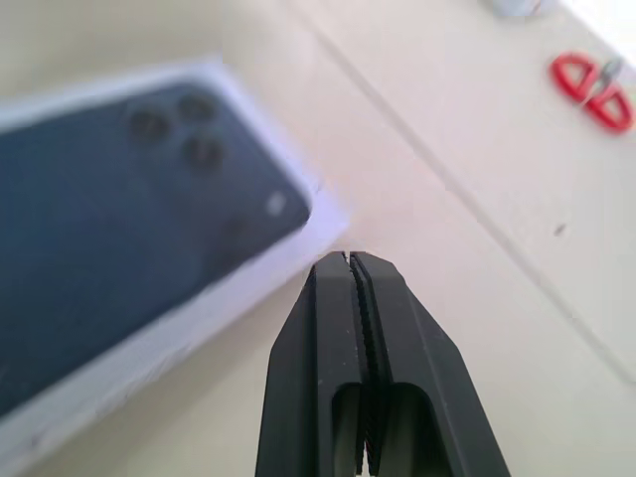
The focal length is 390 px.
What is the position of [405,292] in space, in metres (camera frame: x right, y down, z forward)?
(0.018, 0.010, 0.074)

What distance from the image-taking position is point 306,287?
7.7cm

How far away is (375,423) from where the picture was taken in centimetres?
6.3

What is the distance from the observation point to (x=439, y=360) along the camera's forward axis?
0.064m

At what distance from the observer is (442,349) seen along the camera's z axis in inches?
2.58

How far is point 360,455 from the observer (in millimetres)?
63

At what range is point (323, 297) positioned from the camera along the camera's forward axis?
72 millimetres

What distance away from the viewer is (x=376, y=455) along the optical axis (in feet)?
0.212

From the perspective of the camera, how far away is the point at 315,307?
69 mm

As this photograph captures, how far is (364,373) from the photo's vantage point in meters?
0.062

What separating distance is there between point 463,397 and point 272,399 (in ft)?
0.095

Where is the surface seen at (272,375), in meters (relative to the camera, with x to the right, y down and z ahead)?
(-0.006, 0.022, 0.063)

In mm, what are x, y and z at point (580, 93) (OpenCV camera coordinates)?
(263, -141, 382)
